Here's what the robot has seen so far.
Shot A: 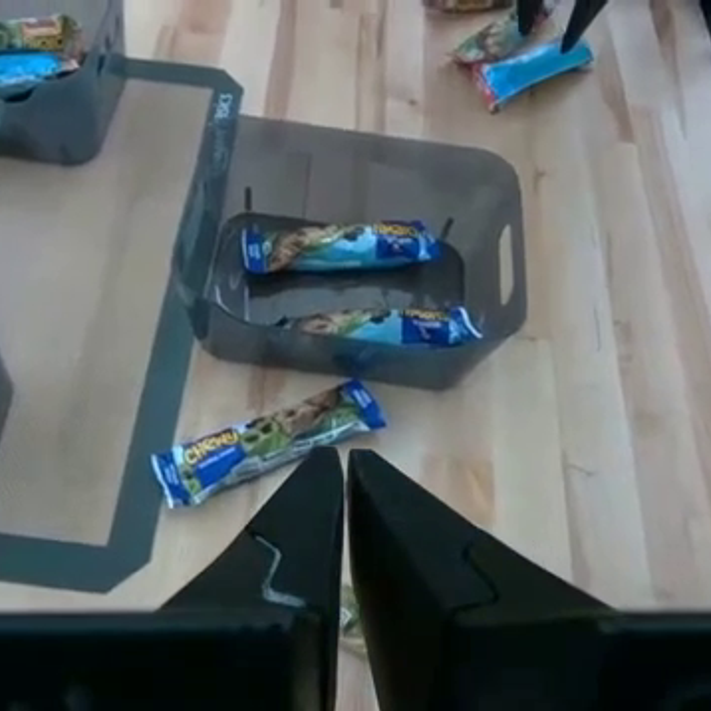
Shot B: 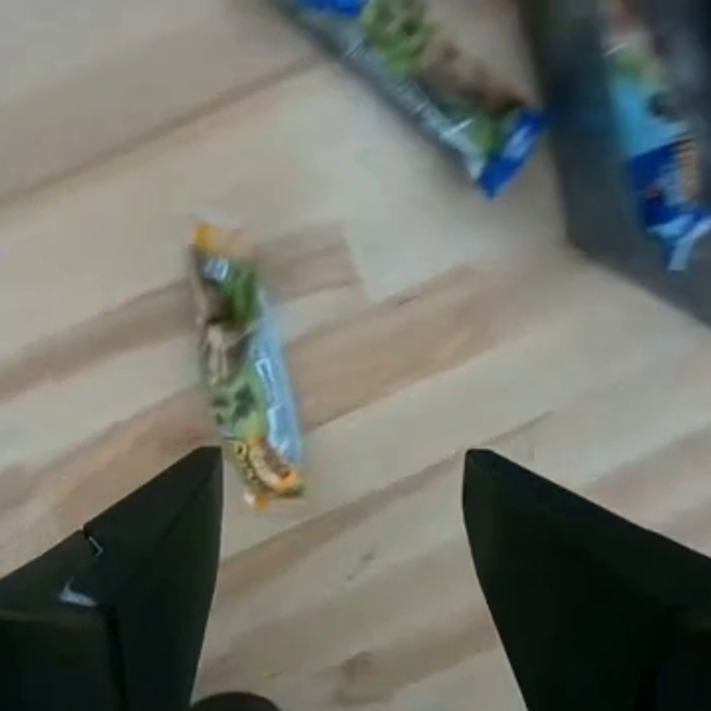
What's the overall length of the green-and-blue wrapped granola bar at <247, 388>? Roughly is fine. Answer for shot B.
The true length of the green-and-blue wrapped granola bar at <247, 388>, not its pixel size, is 12 centimetres.
